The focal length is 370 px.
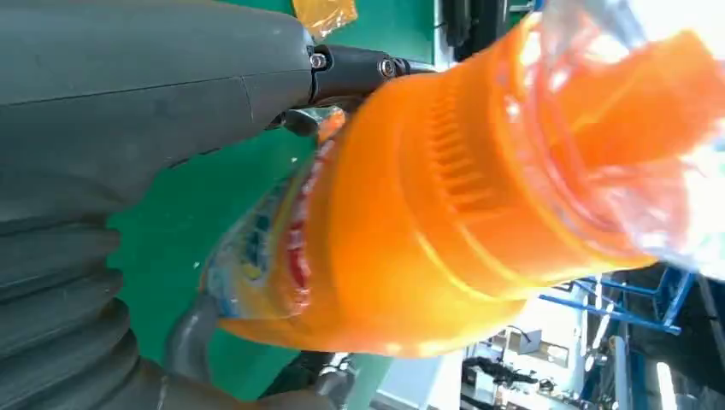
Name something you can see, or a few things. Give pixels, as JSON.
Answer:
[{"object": "bottle", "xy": [478, 196]}]

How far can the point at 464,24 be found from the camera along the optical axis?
2.362ft

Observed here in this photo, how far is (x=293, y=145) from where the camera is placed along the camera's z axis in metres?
0.404

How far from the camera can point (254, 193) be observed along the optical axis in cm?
35.7

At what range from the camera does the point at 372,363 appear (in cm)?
68.6

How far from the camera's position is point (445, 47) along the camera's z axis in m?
0.777

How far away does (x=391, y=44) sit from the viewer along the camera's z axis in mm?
586

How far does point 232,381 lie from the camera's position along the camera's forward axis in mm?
355

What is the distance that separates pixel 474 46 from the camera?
2.572 feet
